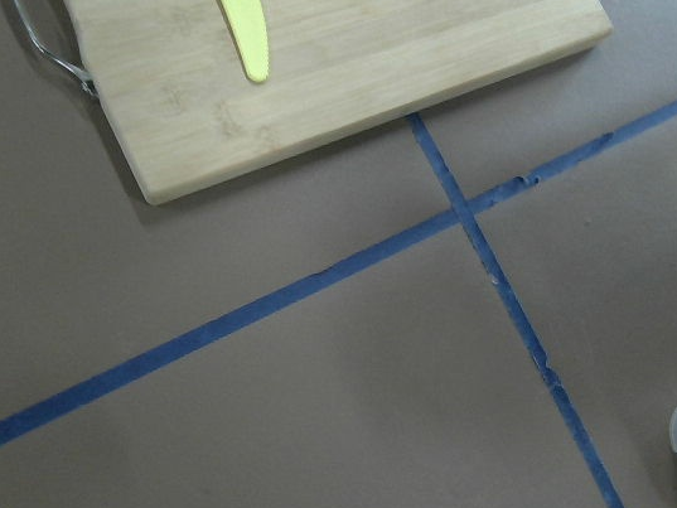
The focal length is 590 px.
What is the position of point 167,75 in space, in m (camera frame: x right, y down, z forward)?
(-0.088, -0.092, 0.304)

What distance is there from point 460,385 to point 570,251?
0.117 metres

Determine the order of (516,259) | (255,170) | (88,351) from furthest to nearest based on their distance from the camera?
1. (516,259)
2. (255,170)
3. (88,351)

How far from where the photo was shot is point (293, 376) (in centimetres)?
30.3

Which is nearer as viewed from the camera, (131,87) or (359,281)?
(131,87)

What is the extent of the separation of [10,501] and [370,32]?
0.302 metres

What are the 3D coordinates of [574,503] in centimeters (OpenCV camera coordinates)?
(13.5, 14.3, 33.2)

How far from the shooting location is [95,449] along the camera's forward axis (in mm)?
269

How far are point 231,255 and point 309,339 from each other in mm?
61

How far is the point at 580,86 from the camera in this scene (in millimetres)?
406

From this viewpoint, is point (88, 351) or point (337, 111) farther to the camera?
point (337, 111)

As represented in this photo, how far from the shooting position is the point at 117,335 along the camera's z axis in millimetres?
283

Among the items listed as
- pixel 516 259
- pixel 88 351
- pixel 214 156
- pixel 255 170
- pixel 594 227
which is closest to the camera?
pixel 88 351

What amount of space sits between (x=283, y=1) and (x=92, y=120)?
0.123m

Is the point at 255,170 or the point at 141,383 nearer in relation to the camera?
the point at 141,383

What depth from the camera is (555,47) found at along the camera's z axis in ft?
1.265

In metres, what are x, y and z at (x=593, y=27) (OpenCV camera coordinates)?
(0.173, -0.154, 0.399)

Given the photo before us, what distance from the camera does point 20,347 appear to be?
0.885ft

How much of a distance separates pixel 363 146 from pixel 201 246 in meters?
0.112

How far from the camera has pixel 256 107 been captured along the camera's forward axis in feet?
1.032

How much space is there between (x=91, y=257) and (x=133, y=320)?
0.037 m

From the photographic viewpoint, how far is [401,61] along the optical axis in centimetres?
34.7

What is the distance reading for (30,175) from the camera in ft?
0.945
